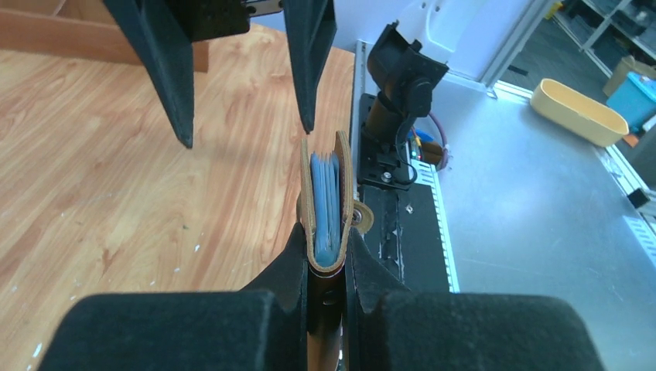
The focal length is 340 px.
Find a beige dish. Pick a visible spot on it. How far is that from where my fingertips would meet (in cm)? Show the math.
Where the fingertips would meet: at (332, 230), depth ≈ 14.9 cm
Beige dish: at (584, 116), depth ≈ 65.8 cm
Forward = object depth - fingertip depth = 65.8 - 14.9 = 50.9 cm
Right of the fingertips ≈ 50.0 cm
Down from the fingertips ≈ -16.3 cm
Distance = √(forward² + right² + down²) = √(50.9² + 50.0² + (-16.3)²) = 73.2 cm
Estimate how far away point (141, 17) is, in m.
0.152
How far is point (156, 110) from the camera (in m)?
0.409
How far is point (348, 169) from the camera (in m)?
0.131
